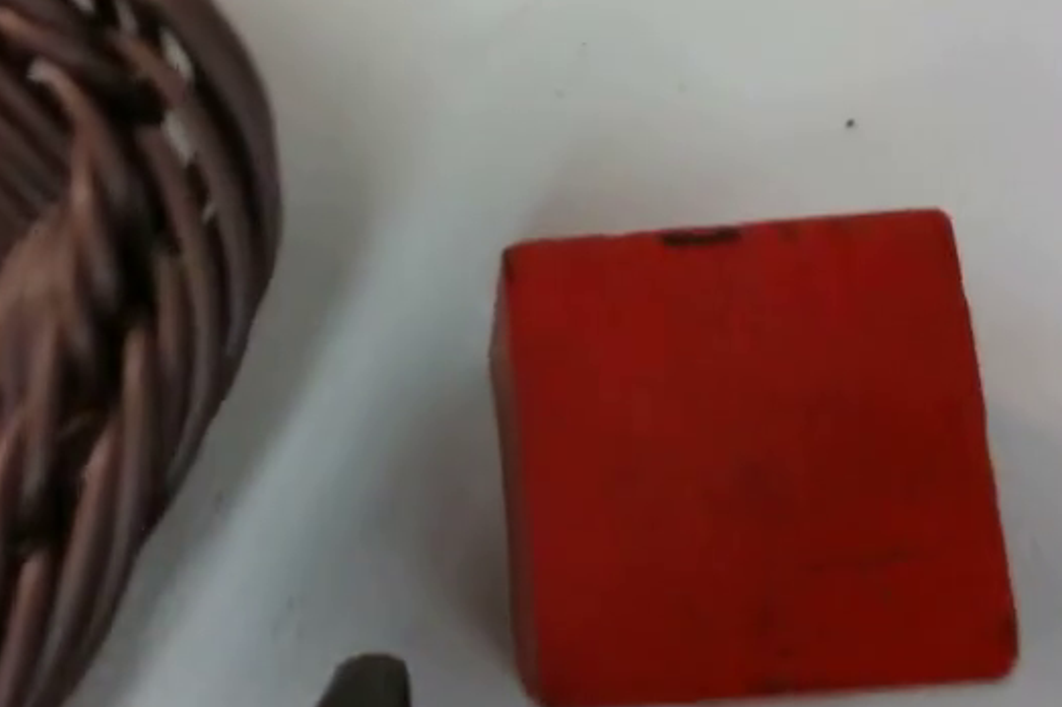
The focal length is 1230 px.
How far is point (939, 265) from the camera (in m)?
0.133
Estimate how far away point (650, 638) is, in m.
0.126
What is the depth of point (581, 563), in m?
0.127
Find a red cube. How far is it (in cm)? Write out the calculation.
Position in the image: (750, 490)
Edges: (733, 229), (770, 692)
Size in the image = sqrt((770 - 733)^2 + (692 - 229)^2) = 464 px
Physical size: about 4.9 cm
Depth = focal length * physical size / size in the image = 1230 * 4.9 / 464 = 13.0 cm
